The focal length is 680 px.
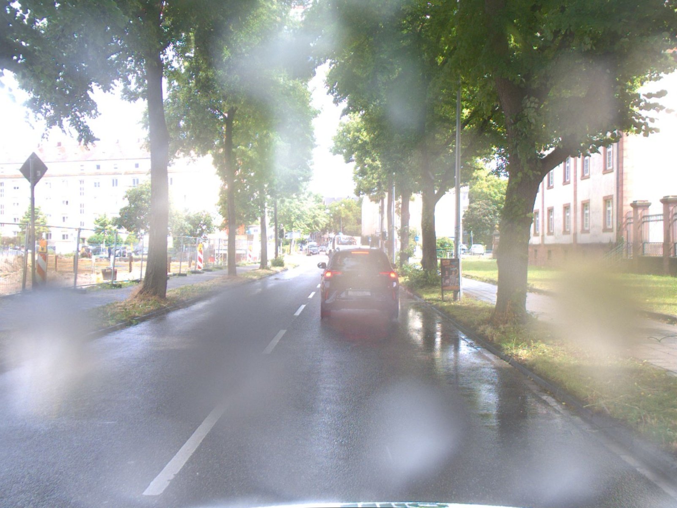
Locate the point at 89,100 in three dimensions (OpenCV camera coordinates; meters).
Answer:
(-7.29, -4.31, 20.23)

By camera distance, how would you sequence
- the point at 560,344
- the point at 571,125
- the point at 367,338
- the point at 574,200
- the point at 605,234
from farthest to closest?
the point at 574,200 → the point at 605,234 → the point at 367,338 → the point at 571,125 → the point at 560,344

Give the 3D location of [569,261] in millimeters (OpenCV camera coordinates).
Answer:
(15887, 491, 46524)

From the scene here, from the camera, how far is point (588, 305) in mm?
18203

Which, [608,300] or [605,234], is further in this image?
[605,234]

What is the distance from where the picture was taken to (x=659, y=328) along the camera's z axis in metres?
12.9

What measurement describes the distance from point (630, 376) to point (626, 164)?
32.3 m

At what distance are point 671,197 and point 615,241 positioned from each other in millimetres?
3731

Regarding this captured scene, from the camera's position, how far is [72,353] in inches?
442

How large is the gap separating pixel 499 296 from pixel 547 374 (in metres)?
4.17

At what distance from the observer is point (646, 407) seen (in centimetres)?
622

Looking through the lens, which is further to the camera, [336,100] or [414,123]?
[414,123]

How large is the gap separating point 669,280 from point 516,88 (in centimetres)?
1919

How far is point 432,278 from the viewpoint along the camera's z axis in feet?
81.6

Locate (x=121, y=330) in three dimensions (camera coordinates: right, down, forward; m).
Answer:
(-4.45, 1.49, 14.17)

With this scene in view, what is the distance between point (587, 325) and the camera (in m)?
13.7

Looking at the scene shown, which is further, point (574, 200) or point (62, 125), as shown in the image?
point (574, 200)

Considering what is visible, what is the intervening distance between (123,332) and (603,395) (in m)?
10.4

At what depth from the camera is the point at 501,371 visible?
9.08 meters

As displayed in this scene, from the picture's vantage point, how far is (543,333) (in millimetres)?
11820

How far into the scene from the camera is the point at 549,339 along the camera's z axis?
10955mm

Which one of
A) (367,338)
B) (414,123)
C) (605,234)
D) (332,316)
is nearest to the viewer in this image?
(367,338)

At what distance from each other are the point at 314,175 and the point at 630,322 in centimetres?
3248
